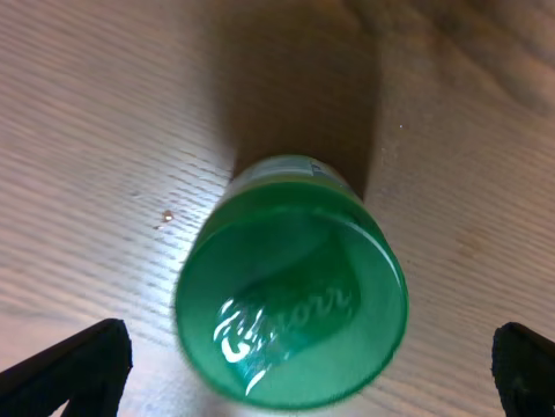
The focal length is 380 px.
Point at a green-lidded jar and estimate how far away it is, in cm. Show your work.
Pixel: (290, 299)
Endpoints: (194, 367), (374, 222)
Apparent size = √((374 - 194)² + (367 - 222)²) = 231 px
Actual size ≈ 6.6 cm
Distance = focal length × actual size / apparent size = 380 × 6.6 / 231 = 10.9 cm
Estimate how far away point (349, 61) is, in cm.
16.6
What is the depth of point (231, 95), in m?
0.166
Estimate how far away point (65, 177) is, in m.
0.171
